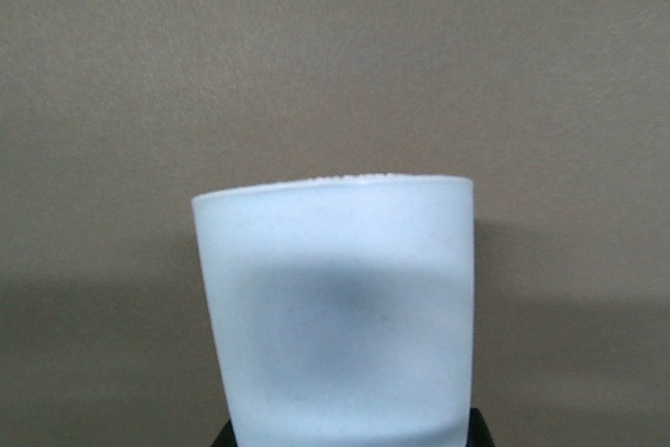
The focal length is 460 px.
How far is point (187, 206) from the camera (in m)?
0.191
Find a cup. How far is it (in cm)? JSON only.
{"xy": [337, 278], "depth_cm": 10.3}
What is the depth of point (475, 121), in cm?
18.5
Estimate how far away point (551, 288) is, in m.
0.198
